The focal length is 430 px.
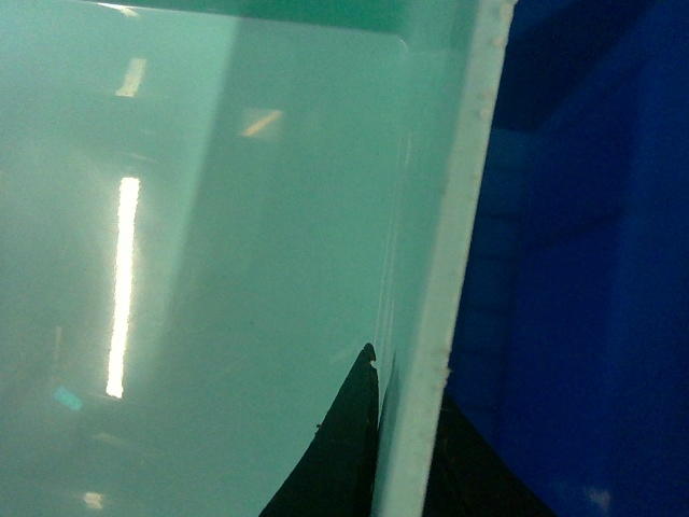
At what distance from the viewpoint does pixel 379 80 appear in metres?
0.155

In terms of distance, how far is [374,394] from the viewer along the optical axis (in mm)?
83

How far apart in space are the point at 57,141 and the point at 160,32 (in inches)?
2.22

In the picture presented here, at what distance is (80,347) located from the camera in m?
0.153

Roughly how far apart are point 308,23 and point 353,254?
0.087 m

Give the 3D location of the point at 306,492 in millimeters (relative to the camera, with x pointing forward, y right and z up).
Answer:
(63, -7, -33)

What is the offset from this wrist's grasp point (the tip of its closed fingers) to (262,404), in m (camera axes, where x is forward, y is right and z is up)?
(0.047, -0.040, -0.024)

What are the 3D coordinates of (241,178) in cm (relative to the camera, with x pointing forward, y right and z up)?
(15.6, -4.0, 3.2)

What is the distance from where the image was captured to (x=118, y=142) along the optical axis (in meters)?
0.158

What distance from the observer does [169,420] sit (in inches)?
5.89

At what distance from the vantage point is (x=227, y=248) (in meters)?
0.153

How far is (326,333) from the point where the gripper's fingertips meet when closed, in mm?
51

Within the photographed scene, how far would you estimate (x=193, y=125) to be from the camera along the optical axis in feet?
0.521

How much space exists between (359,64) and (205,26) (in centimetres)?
6.0

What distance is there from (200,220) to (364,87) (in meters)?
0.076

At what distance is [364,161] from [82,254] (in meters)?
0.107

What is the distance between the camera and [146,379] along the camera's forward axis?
0.151 meters

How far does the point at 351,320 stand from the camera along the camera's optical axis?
5.91 inches

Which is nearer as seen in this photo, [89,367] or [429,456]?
[429,456]

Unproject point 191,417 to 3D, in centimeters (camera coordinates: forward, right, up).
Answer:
(14.9, -5.5, -5.2)

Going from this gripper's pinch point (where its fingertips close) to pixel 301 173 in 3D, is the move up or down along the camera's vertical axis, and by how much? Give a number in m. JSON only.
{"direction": "up", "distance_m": 0.057}

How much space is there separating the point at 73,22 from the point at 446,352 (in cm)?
18.7

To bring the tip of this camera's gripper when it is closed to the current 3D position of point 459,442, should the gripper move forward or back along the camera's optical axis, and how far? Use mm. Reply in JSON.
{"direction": "back", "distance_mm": 29}

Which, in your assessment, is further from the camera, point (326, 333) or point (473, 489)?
point (326, 333)
